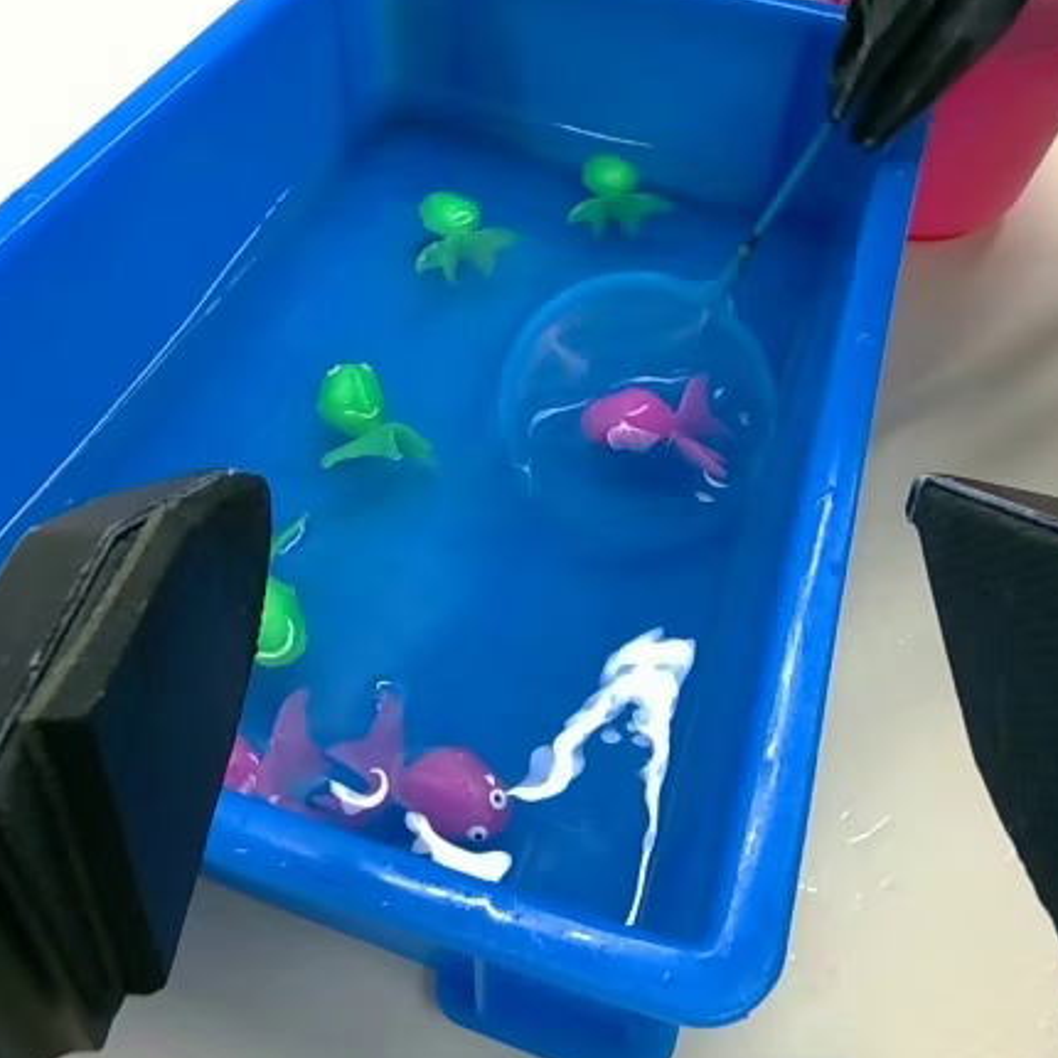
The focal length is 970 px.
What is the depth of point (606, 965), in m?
0.137
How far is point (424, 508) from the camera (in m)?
0.261
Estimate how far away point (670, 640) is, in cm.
23.5
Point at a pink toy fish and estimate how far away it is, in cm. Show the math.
Position in the image: (631, 419)
Edge pixels: (606, 396), (726, 432)
Size in pixels = √((726 - 606)² + (432 - 396)²) = 125 px
Physical size ≈ 3.6 cm
Depth = focal length × physical size / size in pixels = 970 × 3.6 / 125 = 27.9 cm
